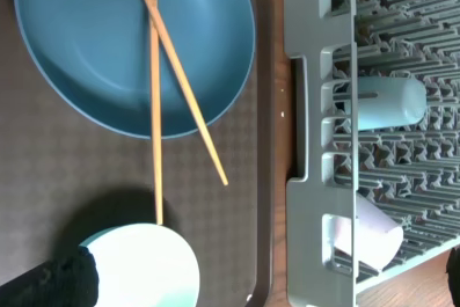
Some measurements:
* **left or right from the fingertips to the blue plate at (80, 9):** Left
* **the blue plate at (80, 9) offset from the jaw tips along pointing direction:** 254 millimetres
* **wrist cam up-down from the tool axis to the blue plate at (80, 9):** Up: 26 millimetres
